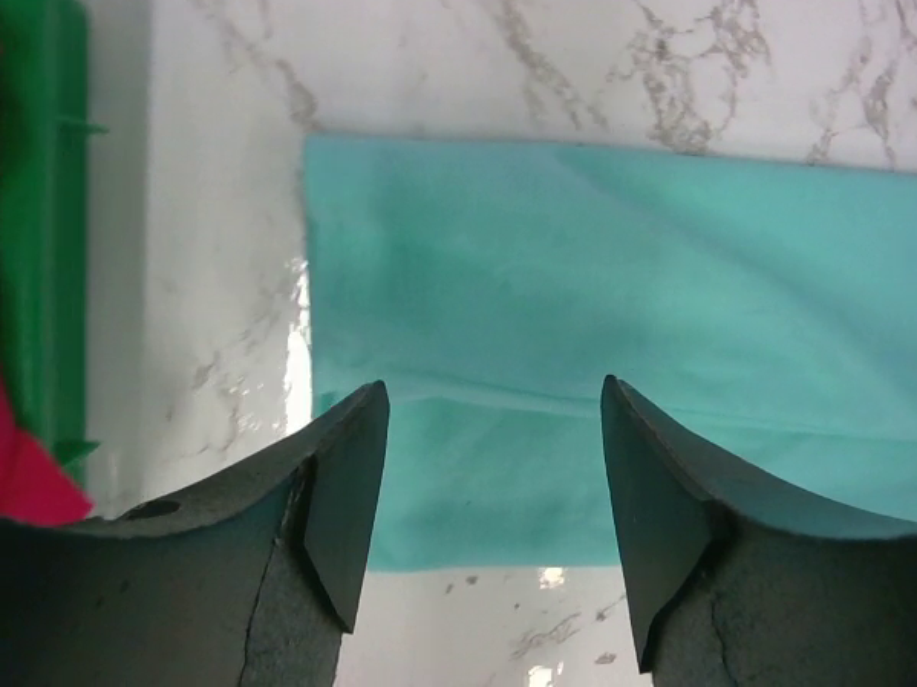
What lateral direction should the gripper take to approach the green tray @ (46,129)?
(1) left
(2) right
1
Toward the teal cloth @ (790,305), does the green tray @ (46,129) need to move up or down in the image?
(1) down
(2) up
1
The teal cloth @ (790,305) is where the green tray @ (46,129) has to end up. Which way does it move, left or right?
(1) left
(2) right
2
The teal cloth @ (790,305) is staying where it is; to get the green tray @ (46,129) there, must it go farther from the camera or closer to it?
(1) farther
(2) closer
1
